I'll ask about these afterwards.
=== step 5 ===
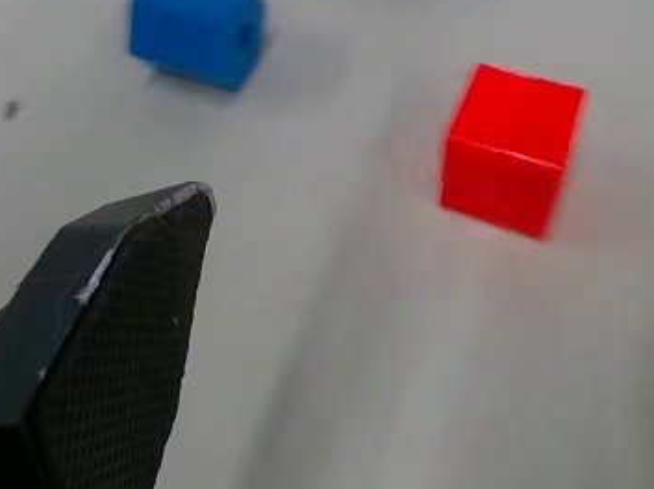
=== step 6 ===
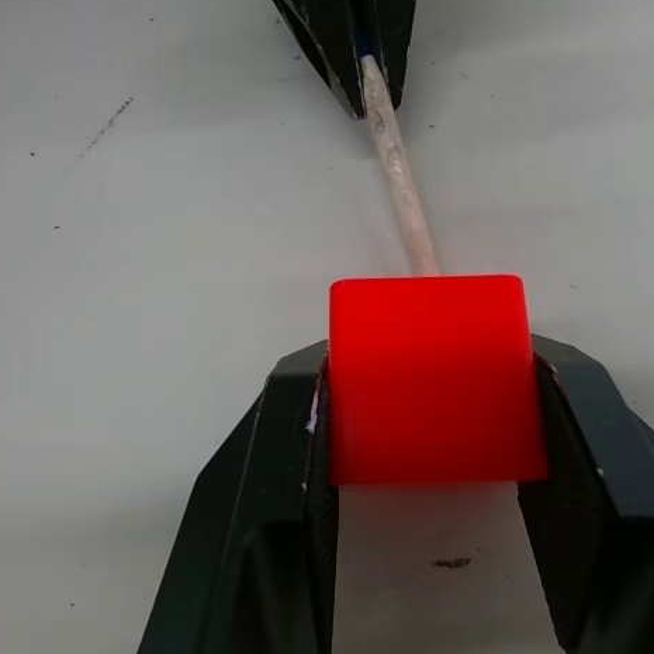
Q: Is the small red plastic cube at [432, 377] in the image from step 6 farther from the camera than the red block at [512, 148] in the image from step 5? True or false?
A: false
